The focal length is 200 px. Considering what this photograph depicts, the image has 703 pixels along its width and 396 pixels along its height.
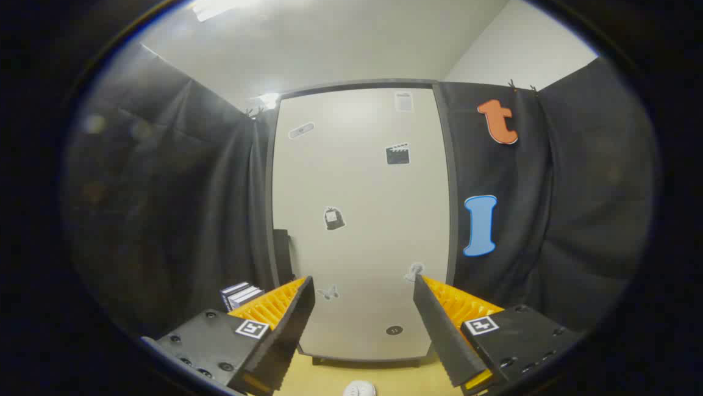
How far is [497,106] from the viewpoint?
748 millimetres

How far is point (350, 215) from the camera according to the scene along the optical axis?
1.236 feet

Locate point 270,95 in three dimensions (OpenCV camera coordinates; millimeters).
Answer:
(-937, -1308, 1835)

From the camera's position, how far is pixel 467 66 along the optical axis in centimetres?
108.6

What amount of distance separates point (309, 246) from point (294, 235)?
1.60 inches

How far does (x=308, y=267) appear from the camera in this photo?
385 mm

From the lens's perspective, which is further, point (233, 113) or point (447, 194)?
point (233, 113)

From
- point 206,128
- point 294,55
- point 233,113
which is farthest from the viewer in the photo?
point 294,55

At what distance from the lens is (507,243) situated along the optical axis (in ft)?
2.420

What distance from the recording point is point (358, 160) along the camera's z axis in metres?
0.378

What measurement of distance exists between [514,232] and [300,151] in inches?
39.41

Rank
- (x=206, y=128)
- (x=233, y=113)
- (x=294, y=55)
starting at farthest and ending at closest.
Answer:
(x=294, y=55) → (x=233, y=113) → (x=206, y=128)

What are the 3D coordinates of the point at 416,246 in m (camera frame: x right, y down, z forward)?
(0.122, 0.106, 0.356)

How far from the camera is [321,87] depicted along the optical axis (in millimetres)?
401

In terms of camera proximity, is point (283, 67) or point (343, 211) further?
point (283, 67)

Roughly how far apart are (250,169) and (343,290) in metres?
1.080

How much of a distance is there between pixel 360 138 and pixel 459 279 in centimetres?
90.7

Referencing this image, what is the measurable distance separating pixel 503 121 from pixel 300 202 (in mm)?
1060

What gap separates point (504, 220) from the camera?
0.747 meters

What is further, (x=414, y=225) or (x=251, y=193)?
(x=251, y=193)

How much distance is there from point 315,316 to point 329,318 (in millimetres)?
34

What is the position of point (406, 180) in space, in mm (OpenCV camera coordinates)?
(102, -38, 363)

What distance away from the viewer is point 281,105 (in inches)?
16.25
